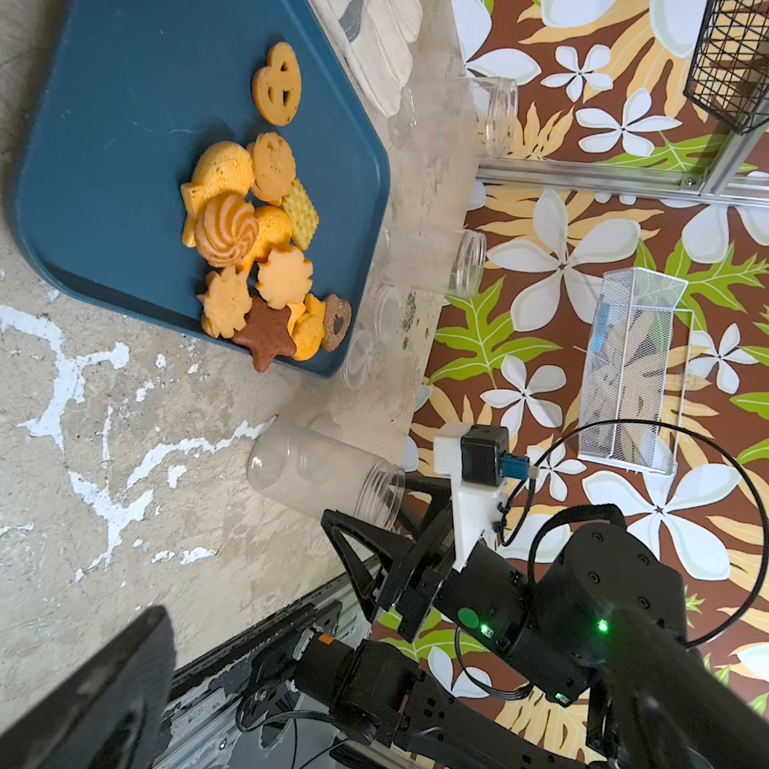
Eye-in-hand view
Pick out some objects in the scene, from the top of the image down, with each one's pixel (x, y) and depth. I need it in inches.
1. pretzel-shaped cookie: [277, 87]; 11.3 in
2. blue tray: [134, 92]; 8.4 in
3. swirl cookie: [228, 227]; 10.1 in
4. flower-shaped cookie: [284, 277]; 12.3 in
5. flower-shaped cookie: [226, 301]; 11.1 in
6. brown star-shaped cookie: [265, 333]; 12.4 in
7. white wire mesh basket: [627, 369]; 29.2 in

